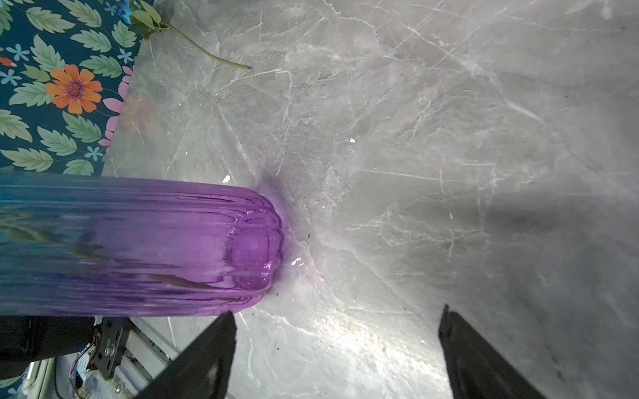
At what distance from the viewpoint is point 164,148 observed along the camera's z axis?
1.416ft

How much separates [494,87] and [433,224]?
0.095m

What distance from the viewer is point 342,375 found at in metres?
0.186

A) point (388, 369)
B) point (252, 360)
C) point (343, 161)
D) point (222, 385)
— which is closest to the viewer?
point (222, 385)

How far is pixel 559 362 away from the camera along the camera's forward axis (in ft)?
0.402

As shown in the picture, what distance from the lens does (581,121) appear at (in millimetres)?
130

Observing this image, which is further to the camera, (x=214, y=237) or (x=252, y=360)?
(x=252, y=360)

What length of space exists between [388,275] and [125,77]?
820 millimetres

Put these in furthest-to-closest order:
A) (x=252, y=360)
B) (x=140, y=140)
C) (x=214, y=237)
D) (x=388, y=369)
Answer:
(x=140, y=140)
(x=252, y=360)
(x=214, y=237)
(x=388, y=369)

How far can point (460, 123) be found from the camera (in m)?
0.167

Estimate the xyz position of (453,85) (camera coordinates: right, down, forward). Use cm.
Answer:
(9.9, -7.9, 17.4)

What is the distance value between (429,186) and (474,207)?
31mm

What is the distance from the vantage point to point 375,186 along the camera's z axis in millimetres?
196

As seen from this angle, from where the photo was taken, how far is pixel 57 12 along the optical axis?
1.852 feet

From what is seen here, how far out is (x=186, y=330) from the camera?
0.302m

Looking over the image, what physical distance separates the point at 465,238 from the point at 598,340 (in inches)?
2.74

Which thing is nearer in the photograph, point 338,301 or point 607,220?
point 607,220

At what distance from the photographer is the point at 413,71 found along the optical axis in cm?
19.4

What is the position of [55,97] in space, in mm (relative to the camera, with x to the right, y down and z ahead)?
(-600, -216, 582)

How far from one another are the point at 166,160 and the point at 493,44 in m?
0.455

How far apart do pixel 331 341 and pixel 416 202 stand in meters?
0.118

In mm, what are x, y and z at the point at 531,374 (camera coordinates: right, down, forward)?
(110, 85, 128)

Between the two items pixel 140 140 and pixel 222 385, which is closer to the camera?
pixel 222 385
